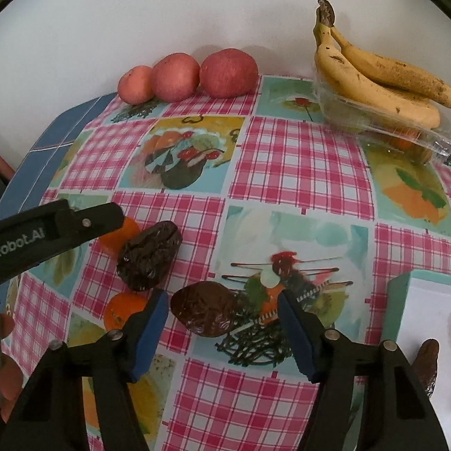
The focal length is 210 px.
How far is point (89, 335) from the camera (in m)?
0.147
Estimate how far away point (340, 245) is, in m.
0.141
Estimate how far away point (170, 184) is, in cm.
18.9
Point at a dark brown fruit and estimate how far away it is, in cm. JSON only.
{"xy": [145, 257], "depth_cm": 13.6}
